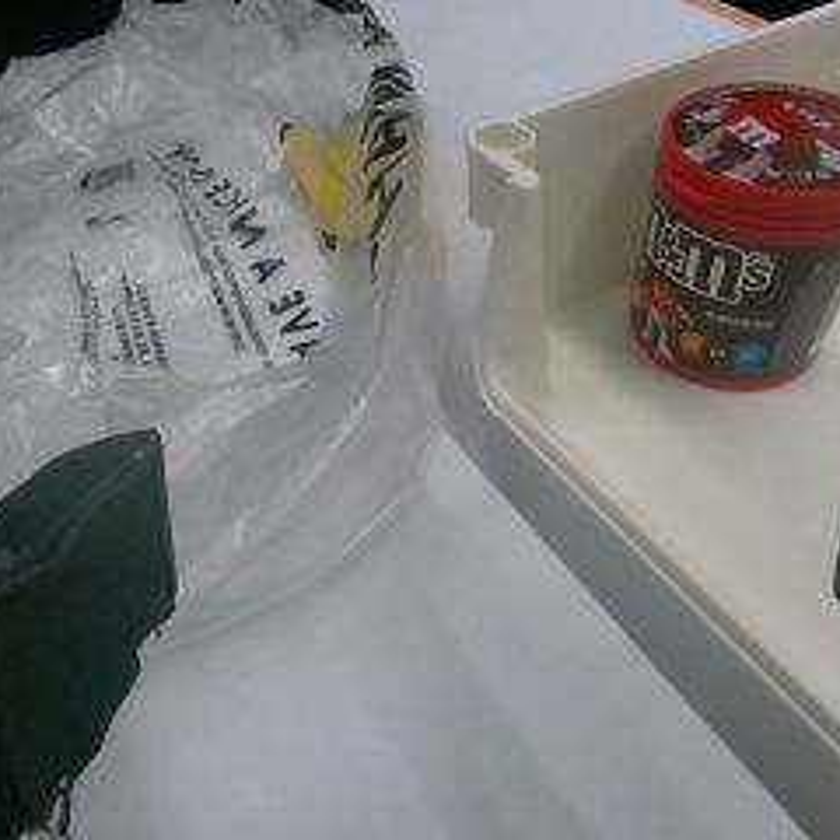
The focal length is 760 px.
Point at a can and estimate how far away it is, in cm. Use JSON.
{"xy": [778, 155], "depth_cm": 20.1}
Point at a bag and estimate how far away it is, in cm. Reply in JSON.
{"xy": [138, 253], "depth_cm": 30.4}
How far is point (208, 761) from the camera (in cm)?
17.5
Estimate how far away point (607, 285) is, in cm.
27.6
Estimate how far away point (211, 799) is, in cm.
17.0
